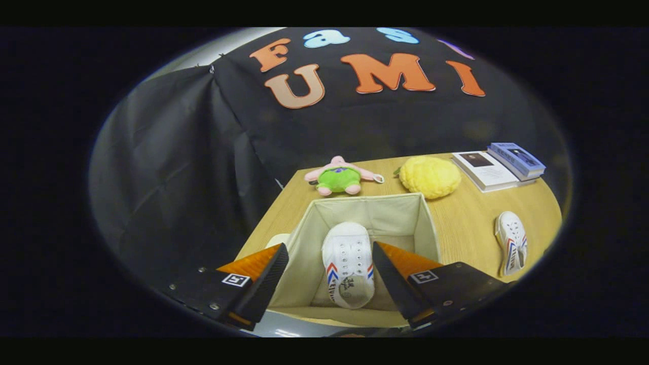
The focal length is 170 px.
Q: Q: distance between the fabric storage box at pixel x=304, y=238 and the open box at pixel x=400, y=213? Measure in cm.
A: 16.8 centimetres
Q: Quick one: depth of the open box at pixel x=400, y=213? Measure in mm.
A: 266 millimetres
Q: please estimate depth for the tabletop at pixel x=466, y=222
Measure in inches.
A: 11.9 inches
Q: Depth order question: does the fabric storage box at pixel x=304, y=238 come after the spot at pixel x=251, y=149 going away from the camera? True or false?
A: false
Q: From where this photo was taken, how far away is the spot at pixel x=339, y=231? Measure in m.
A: 0.290 metres
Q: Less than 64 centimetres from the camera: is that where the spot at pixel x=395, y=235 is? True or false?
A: true
